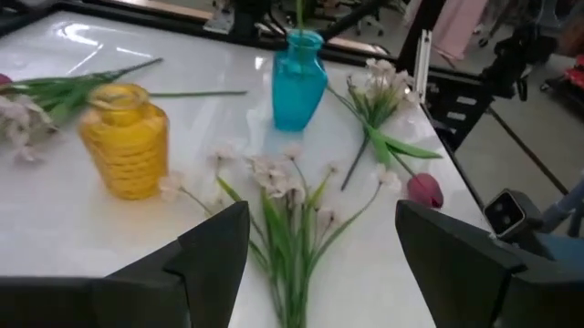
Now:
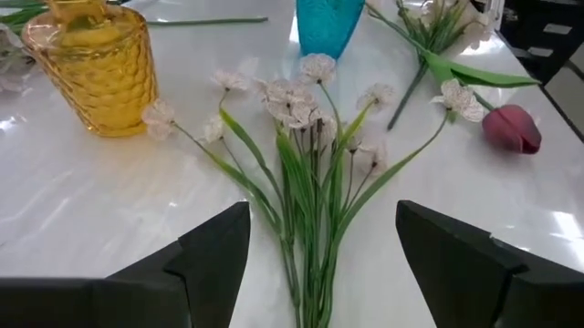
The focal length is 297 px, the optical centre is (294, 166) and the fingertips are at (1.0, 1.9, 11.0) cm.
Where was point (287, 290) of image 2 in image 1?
[275, 314]
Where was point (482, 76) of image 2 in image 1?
[406, 149]
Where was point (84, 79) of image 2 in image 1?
[120, 160]
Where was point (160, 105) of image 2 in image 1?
[172, 176]
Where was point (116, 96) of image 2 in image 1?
[141, 171]
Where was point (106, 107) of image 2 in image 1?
[132, 179]
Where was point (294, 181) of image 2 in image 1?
[276, 234]
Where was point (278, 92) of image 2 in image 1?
[262, 166]
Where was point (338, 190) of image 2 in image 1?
[308, 240]
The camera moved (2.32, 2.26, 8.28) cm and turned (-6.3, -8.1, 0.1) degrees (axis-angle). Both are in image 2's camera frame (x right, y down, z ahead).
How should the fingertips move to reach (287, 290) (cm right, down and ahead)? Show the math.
Same point in image 1: (275, 314)
Lens distortion: small
With the camera's turn undone = (275, 314) rotated by (6.3, 8.1, -0.1) degrees = (317, 275)
Parallax in x = 317 - 287 = 30 px
Pixels from centre = 317 - 294 = 23 px
Depth = (focal length * move right - pixels from centre * move ahead) / parallax = (297 * 2.32 - 23 * 8.28) / 30 = (689.04 - 190.44) / 30 = 498.6 / 30 = 16.6 cm
Right of the camera = (x - centre x) * depth / focal length = (287 - 294) * 16.6 / 297 = -0.4 cm
Down from the camera = (y - centre y) * depth / focal length = (290 - 166) * 16.6 / 297 = 6.9 cm
Offset = (right, down, depth) - fingertips = (-0.4, 6.9, 16.6) - (1.0, 1.9, 11.0) = (-1.4, 5.0, 5.6) cm
Between the fingers? no
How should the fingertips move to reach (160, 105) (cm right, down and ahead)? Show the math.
Same point in image 1: (172, 176)
Lens distortion: small
With the camera's turn undone = (172, 176) rotated by (6.3, 8.1, -0.1) degrees = (218, 144)
Parallax in x = 218 - 160 = 58 px
Pixels from centre = 218 - 294 = -76 px
Depth = (focal length * move right - pixels from centre * move ahead) / parallax = (297 * 2.32 - (-76) * 8.28) / 58 = (689.04 - (-629.28)) / 58 = 1318.32 / 58 = 22.7 cm
Right of the camera: about -10.4 cm
Down from the camera: about -4.8 cm
Offset = (right, down, depth) - fingertips = (-10.4, -4.8, 22.7) - (1.0, 1.9, 11.0) = (-11.4, -6.7, 11.7) cm
Between the fingers? no
